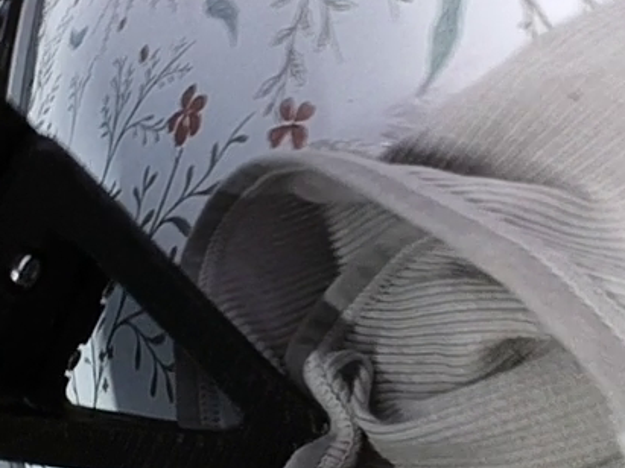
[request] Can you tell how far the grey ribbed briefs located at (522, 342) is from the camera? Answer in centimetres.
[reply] 8.2cm.
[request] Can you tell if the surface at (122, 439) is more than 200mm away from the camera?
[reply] No.
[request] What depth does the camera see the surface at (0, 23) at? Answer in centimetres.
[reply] 34.7cm.
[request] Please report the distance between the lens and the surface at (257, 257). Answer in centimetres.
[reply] 11.3cm.
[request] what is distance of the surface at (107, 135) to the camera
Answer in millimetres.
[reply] 189mm.
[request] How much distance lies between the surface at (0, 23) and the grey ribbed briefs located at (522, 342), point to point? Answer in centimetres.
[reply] 43.7cm.
